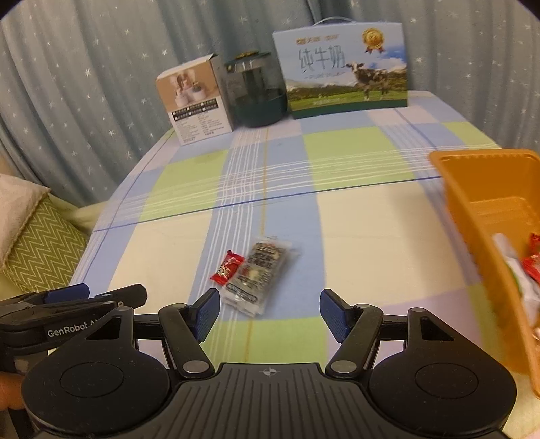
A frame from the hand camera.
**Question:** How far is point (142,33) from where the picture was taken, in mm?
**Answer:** 504 millimetres.

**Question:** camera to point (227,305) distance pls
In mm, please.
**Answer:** 248 millimetres.

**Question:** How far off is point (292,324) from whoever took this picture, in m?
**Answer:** 0.218 metres.

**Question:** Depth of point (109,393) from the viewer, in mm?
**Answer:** 40 millimetres.

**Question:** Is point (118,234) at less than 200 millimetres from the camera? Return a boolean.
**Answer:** False

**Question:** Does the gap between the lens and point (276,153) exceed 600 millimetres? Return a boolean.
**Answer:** False

